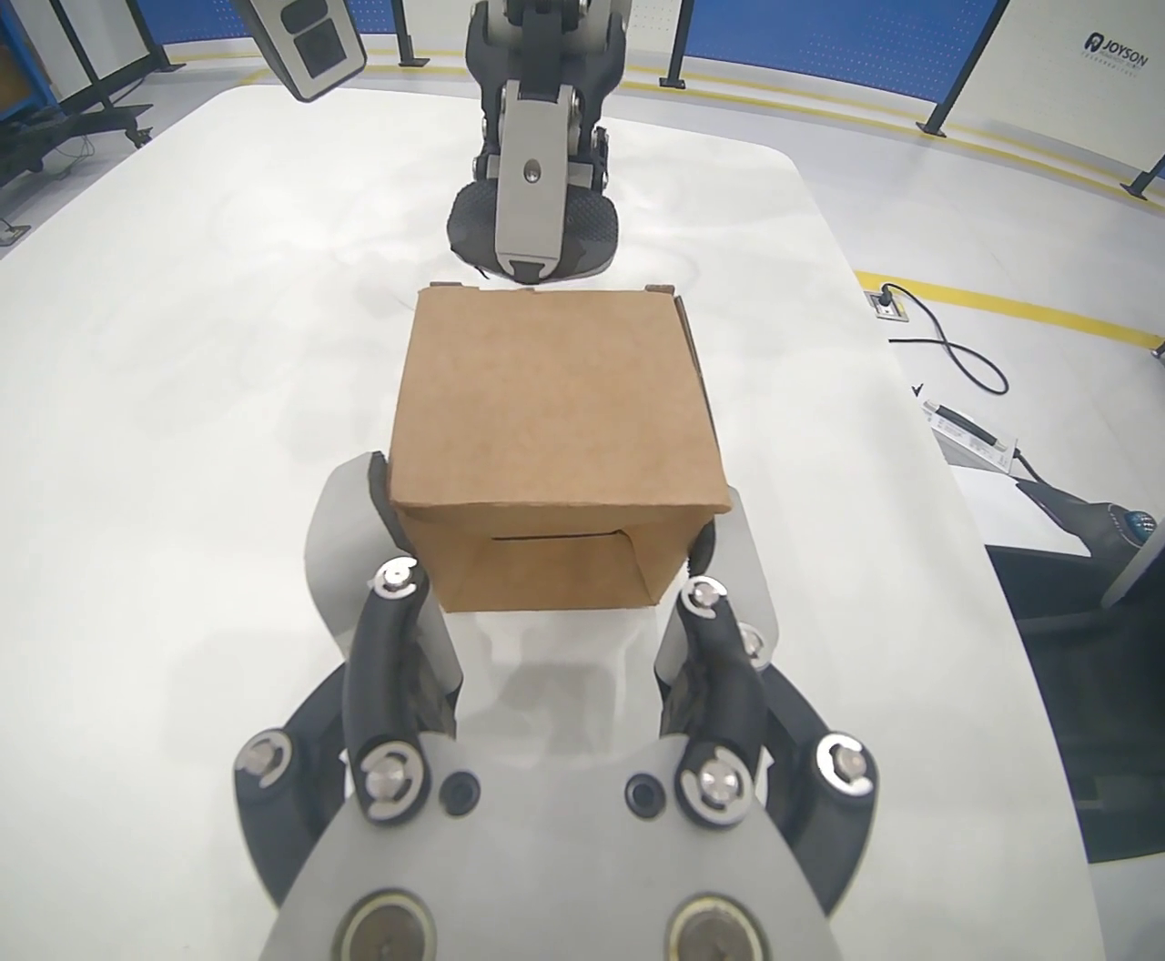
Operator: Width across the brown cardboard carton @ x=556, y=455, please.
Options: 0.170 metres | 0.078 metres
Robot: 0.078 metres
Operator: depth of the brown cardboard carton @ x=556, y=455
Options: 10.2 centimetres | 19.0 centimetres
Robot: 10.2 centimetres
